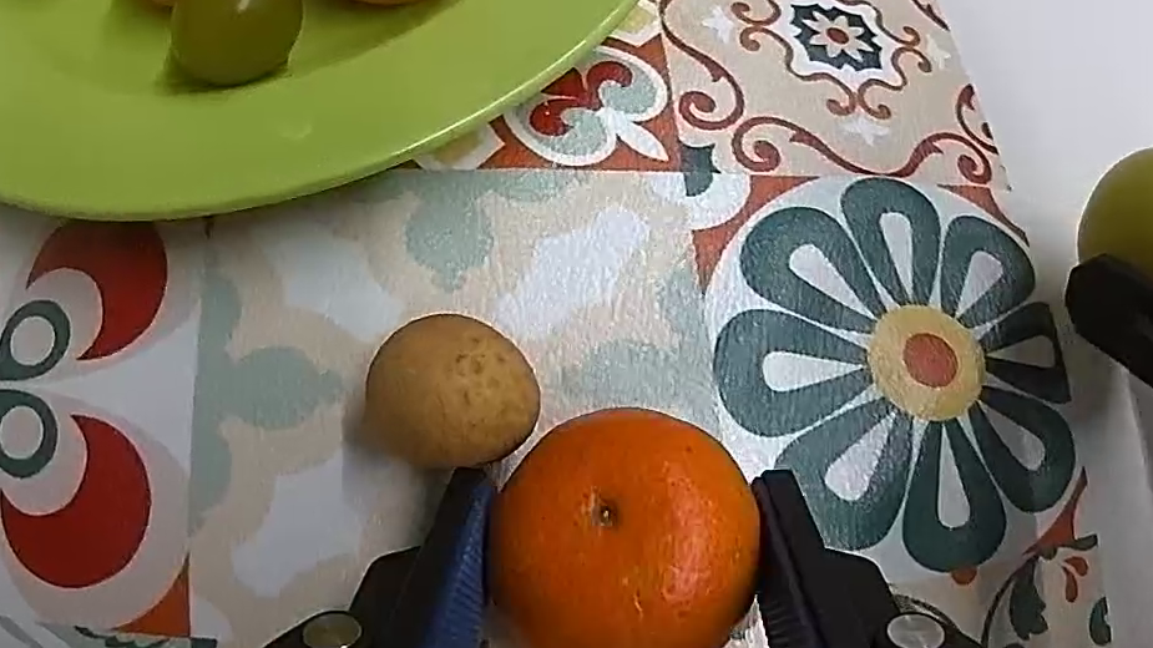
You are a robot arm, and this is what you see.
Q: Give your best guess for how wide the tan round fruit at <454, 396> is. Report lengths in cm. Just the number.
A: 2.7
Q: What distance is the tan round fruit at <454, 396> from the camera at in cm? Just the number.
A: 11.3
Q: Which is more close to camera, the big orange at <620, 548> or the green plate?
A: big orange
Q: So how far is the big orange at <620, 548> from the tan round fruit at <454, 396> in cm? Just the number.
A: 3.6
